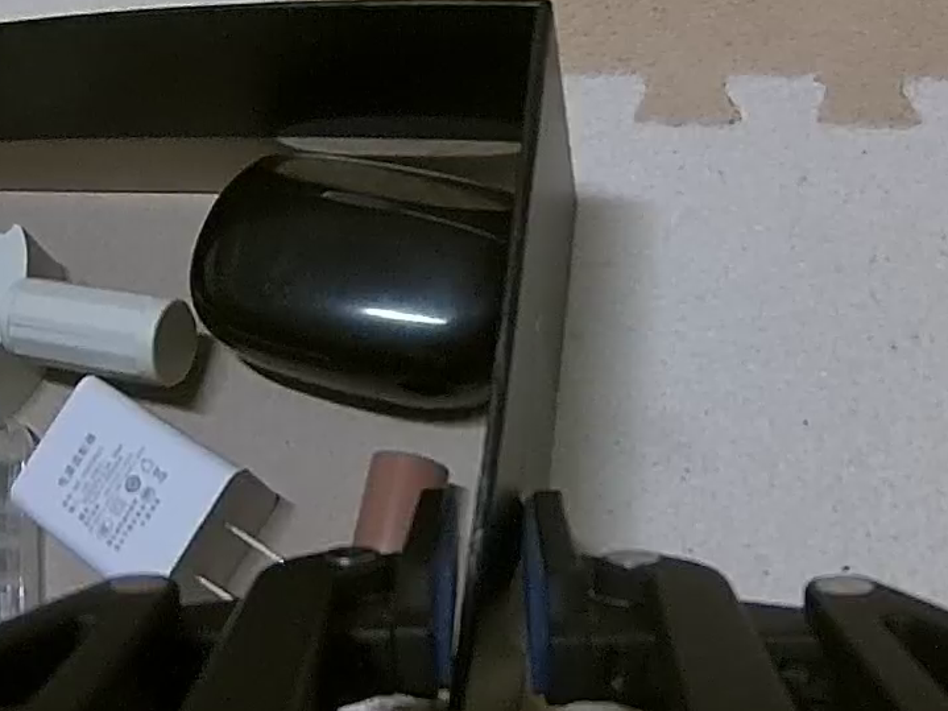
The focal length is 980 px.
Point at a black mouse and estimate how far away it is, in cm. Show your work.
Pixel: (347, 277)
Edge pixels: (330, 393), (367, 160)
Span in the image = √((367 - 330)² + (393 - 160)²) = 236 px
Actual span ≈ 5.0 cm
Depth = focal length × actual span / span in the image = 980 × 5.0 / 236 = 20.8 cm
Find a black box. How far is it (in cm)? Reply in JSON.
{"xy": [62, 128], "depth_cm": 23.0}
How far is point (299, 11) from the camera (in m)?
0.18
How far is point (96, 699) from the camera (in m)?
0.06
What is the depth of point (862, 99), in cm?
23.7
